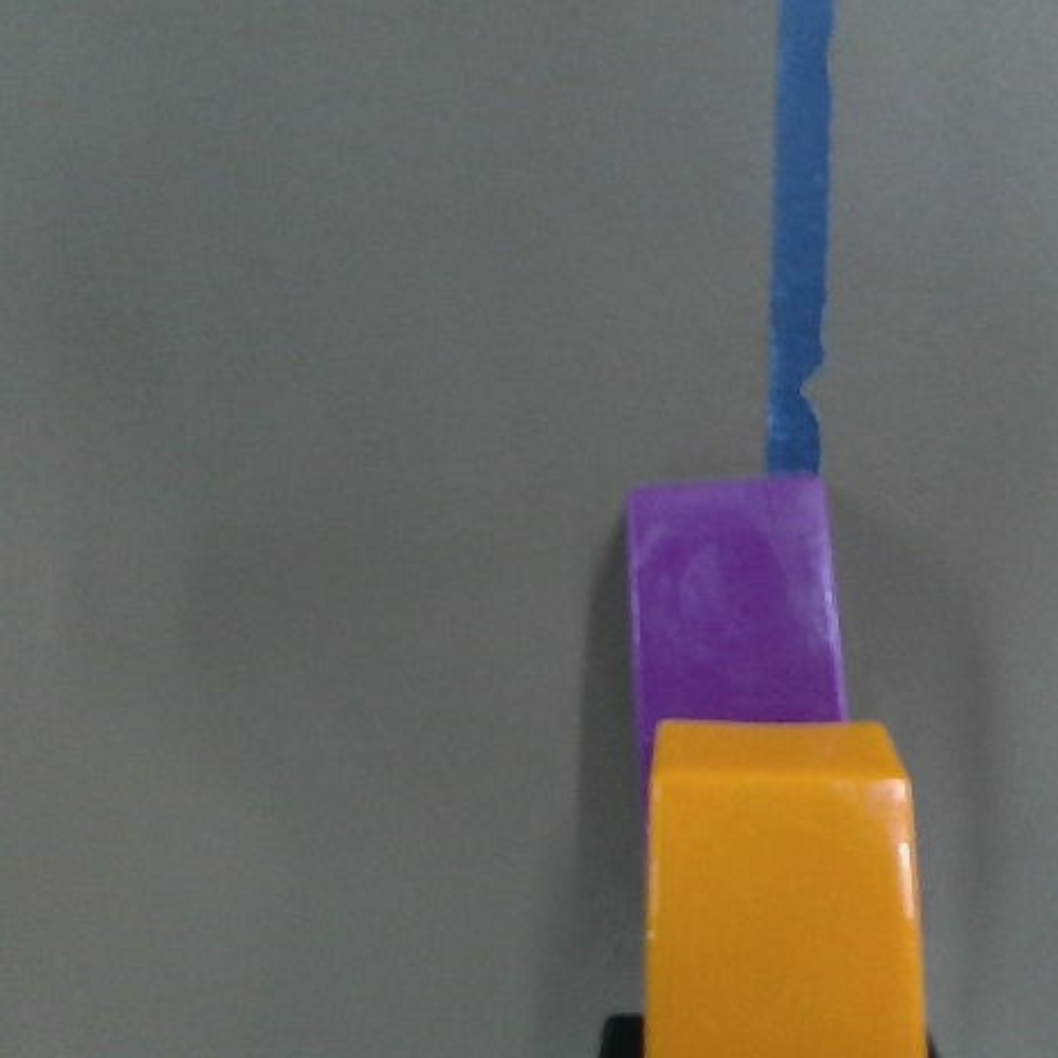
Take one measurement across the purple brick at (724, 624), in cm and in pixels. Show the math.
Physical size ~ 3.3 cm
Edges: (635, 633), (837, 614)
Size in the image = sqrt((837 - 635)**2 + (633 - 614)**2) = 203 px
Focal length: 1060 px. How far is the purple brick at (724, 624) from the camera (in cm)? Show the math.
Distance = focal length * physical size / size in the image = 1060 * 3.3 / 203 = 17.2 cm
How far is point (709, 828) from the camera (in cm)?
13.0
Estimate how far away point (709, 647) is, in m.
0.173
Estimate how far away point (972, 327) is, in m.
0.186
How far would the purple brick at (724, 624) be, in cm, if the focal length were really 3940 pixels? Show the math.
Distance = focal length * physical size / size in the image = 3940 * 3.3 / 203 = 64.0 cm
